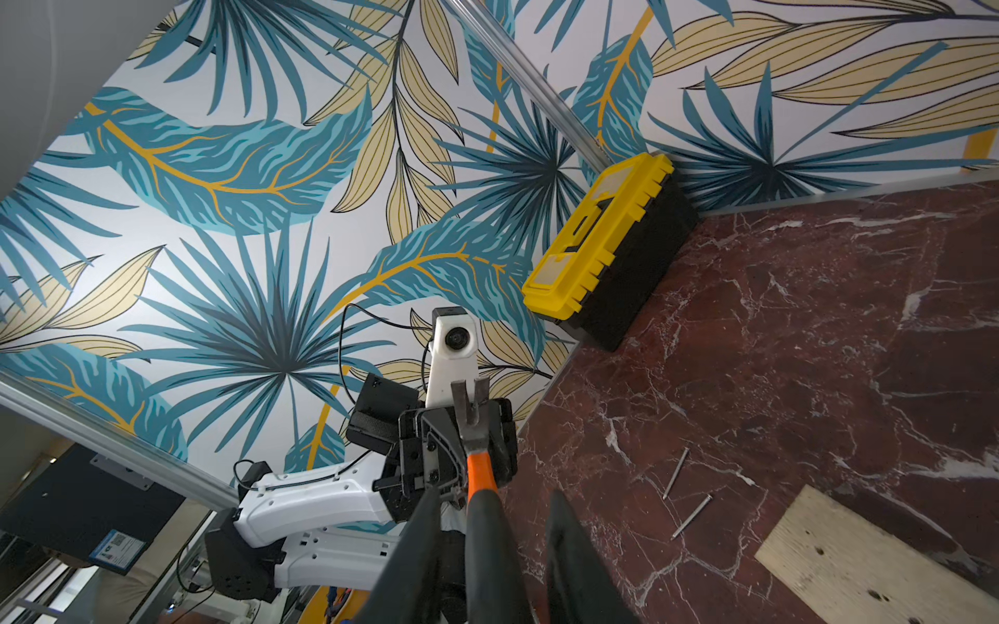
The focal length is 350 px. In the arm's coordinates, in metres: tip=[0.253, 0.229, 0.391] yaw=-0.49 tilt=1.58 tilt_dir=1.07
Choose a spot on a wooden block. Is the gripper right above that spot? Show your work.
Wooden block: at (861, 579)
Going straight down, the gripper lands at: (507, 517)
Error right in the picture ~ 0.054 m
Error up in the picture ~ 0.094 m (as if seen from straight overhead; perspective puts the point's pixel below the landing spot)
Picture right, in the arm's axes = (cos(yaw), sin(yaw)) = (cos(-0.49), sin(-0.49)) = (0.882, -0.471)
Picture up, in the arm's axes = (-sin(yaw), cos(yaw)) = (0.471, 0.882)
Move = error right * picture right + error up * picture up = 0.054 * (0.882, -0.471) + 0.094 * (0.471, 0.882) = (0.092, 0.057) m
Target = tip + move = (0.253, 0.229) + (0.092, 0.057) = (0.345, 0.286) m
Distance to move = sqrt(0.092**2 + 0.057**2) = 0.108 m
Lined up (within 0.02 m)? 0.108 >= 0.02, so no
